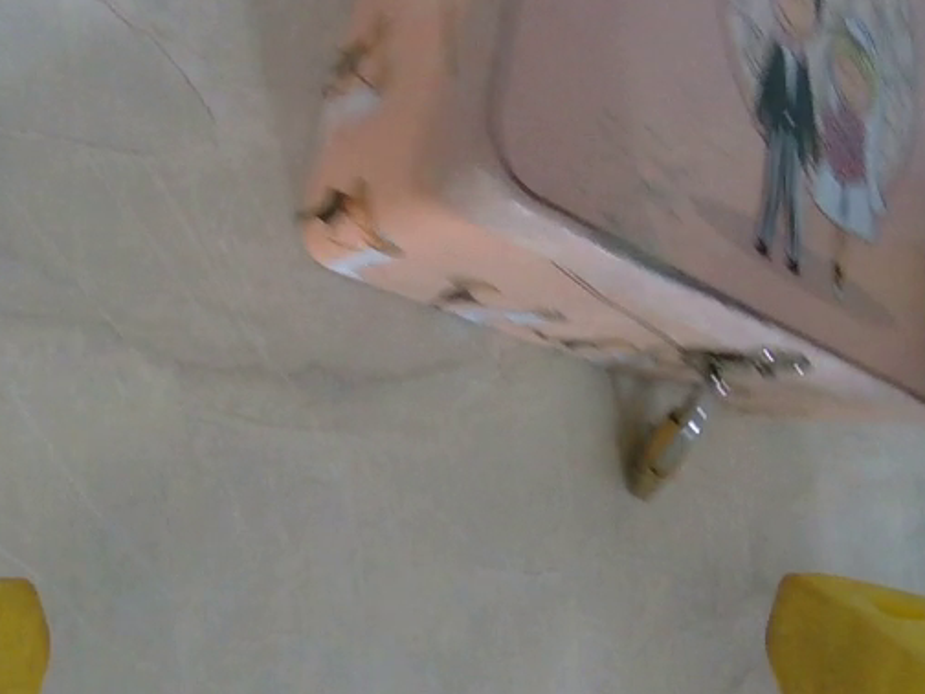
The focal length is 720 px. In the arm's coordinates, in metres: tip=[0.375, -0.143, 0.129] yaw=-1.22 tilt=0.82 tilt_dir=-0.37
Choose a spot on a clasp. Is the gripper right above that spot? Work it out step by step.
Clasp: pixel (740, 364)
Going straight down, the gripper lands at: (152, 530)
Offset right in the image ≈ 0.162 m
Offset up in the image ≈ 0.045 m
Image right, in the arm's axes = (cos(yaw), sin(yaw)) = (cos(-1.22), sin(-1.22)) = (0.344, -0.939)
Image up, in the arm's axes = (-sin(yaw), cos(yaw)) = (0.939, 0.344)
Move = offset right · image right + offset up · image up = 0.162 · (0.344, -0.939) + 0.045 · (0.939, 0.344) = (0.098, -0.137) m
New position = tip + move = (0.375, -0.143) + (0.098, -0.137) = (0.473, -0.280) m
Length of the move = √(0.098² + (-0.137)²) = 0.168 m
Lined up (within 0.02 m)? 0.168 ≥ 0.02, so no
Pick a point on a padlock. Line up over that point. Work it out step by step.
Padlock: pixel (657, 448)
Going straight down, the gripper lands at: (152, 530)
Offset right in the image ≈ 0.173 m
Offset up in the image ≈ 0.018 m
Image right, in the arm's axes = (cos(yaw), sin(yaw)) = (cos(-1.22), sin(-1.22)) = (0.344, -0.939)
Image up, in the arm's axes = (-sin(yaw), cos(yaw)) = (0.939, 0.344)
Move = offset right · image right + offset up · image up = 0.173 · (0.344, -0.939) + 0.018 · (0.939, 0.344) = (0.076, -0.156) m
New position = tip + move = (0.375, -0.143) + (0.076, -0.156) = (0.451, -0.299) m
Length of the move = √(0.076² + (-0.156)²) = 0.174 m
Lined up to begin with (within 0.02 m)? 0.174 ≥ 0.02, so no
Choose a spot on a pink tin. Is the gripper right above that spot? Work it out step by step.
Pink tin: pixel (648, 177)
Going straight down, the gripper lands at: (152, 530)
Offset right in the image ≈ 0.080 m
Offset up in the image ≈ 0.081 m
Image right, in the arm's axes = (cos(yaw), sin(yaw)) = (cos(-1.22), sin(-1.22)) = (0.344, -0.939)
Image up, in the arm's axes = (-sin(yaw), cos(yaw)) = (0.939, 0.344)
Move = offset right · image right + offset up · image up = 0.080 · (0.344, -0.939) + 0.081 · (0.939, 0.344) = (0.104, -0.047) m
New position = tip + move = (0.375, -0.143) + (0.104, -0.047) = (0.479, -0.190) m
Length of the move = √(0.104² + (-0.047)²) = 0.114 m
Lined up (within 0.02 m)? 0.114 ≥ 0.02, so no
